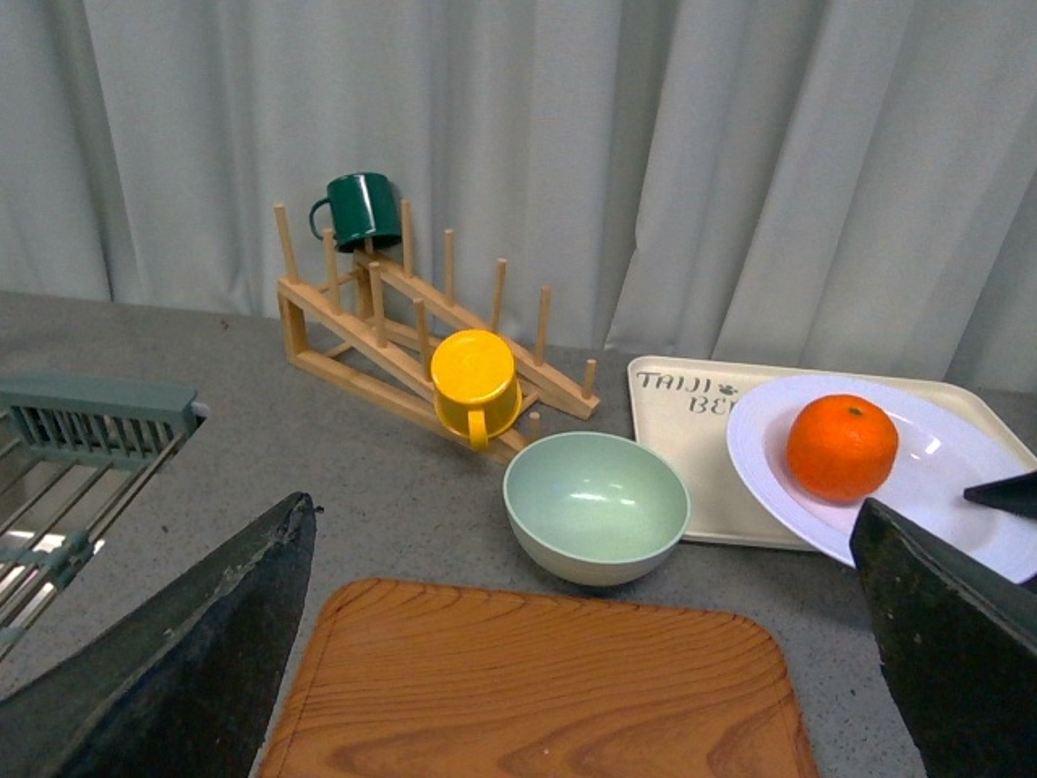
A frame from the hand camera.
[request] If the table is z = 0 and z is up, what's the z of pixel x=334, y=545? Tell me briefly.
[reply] It's 0 millimetres up.
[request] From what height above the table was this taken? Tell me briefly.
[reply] The camera is at 373 millimetres.
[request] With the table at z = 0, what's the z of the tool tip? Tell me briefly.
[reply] The tips are 302 millimetres up.
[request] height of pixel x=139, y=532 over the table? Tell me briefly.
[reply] Its height is 0 millimetres.
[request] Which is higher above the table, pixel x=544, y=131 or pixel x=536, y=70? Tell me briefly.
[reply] It's pixel x=536, y=70.
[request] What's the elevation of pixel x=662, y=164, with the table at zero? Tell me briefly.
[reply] Its height is 220 millimetres.
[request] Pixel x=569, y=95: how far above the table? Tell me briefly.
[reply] It's 274 millimetres up.
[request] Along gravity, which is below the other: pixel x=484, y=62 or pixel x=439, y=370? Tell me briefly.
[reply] Pixel x=439, y=370 is lower.
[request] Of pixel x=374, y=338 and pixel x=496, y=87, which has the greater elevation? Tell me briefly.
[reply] It's pixel x=496, y=87.
